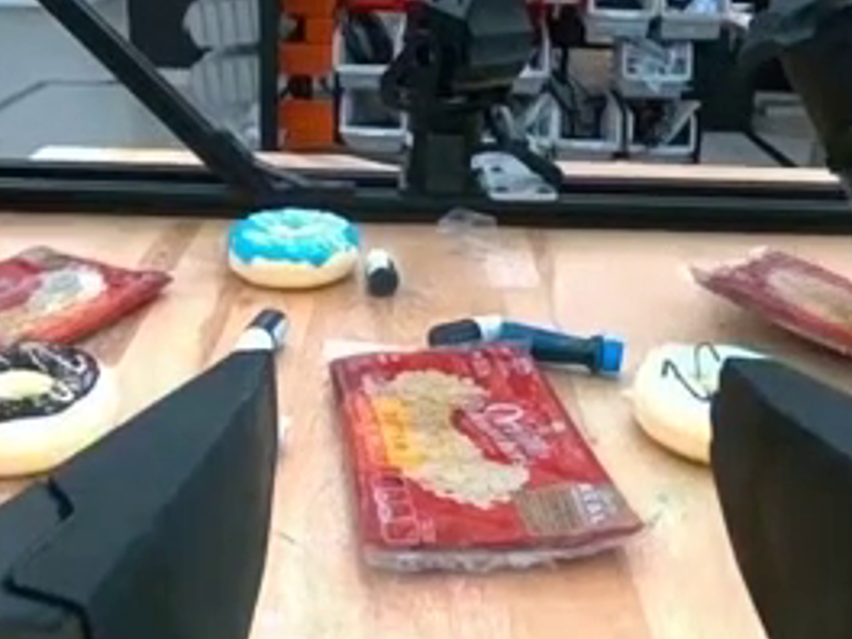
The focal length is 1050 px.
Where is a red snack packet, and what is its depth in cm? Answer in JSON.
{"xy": [488, 495], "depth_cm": 40.5}
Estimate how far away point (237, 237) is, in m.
0.648
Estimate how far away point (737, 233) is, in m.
0.749
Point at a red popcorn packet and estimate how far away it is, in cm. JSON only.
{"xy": [795, 292], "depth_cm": 61.2}
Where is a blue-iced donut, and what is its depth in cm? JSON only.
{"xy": [288, 243], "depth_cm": 64.0}
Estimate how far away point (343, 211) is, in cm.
76.1
